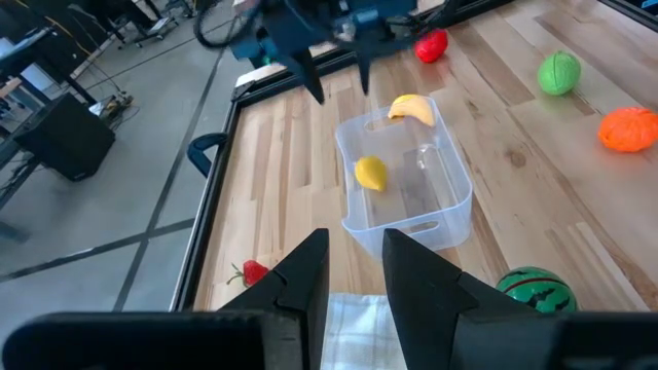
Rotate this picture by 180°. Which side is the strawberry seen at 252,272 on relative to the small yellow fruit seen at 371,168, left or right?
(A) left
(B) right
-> (B)
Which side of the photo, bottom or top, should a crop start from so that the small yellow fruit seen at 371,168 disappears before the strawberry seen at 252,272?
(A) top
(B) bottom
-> (A)
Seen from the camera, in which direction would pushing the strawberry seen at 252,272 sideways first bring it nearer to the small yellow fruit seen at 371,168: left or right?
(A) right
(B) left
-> (A)
